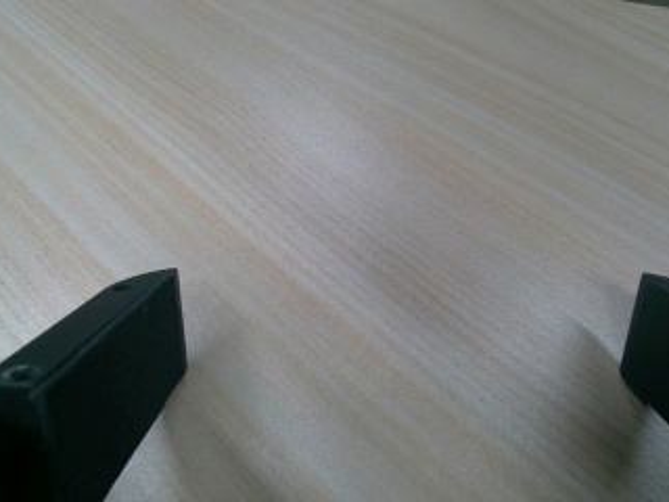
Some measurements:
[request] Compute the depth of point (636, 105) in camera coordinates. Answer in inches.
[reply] ~5.1 in.
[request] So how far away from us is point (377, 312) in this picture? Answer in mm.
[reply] ~105 mm.
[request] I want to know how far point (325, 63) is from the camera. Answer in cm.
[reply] ~14.2 cm.
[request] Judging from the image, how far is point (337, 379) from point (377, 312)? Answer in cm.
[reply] ~1.8 cm.
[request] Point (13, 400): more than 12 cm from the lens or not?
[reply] No.
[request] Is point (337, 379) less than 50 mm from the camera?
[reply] No.
